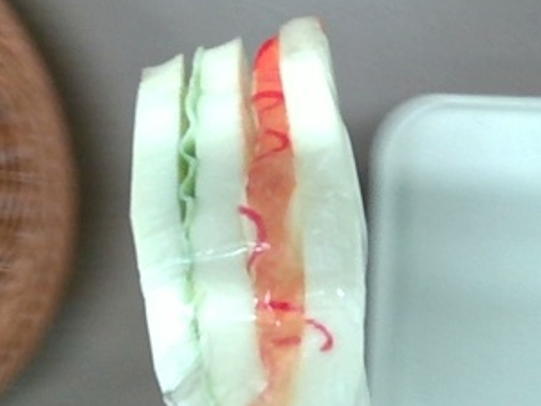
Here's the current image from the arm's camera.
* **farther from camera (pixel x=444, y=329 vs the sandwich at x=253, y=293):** pixel x=444, y=329
